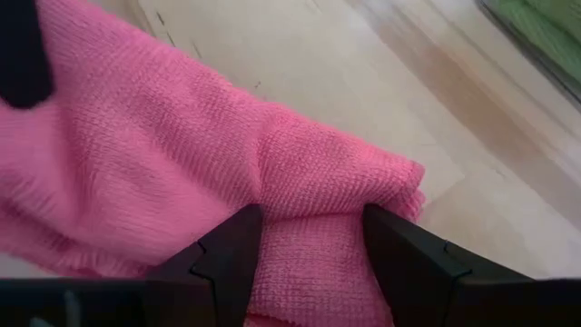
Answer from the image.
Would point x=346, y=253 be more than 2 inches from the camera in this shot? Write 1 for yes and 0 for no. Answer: 1
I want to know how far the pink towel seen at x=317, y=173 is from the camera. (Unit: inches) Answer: 4.0 inches
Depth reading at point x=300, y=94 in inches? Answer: 5.5 inches
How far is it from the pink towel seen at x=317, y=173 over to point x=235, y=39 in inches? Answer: 3.5 inches
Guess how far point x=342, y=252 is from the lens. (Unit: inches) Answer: 3.9 inches
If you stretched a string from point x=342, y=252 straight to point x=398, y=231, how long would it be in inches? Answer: 0.9 inches
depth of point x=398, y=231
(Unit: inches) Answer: 3.2 inches
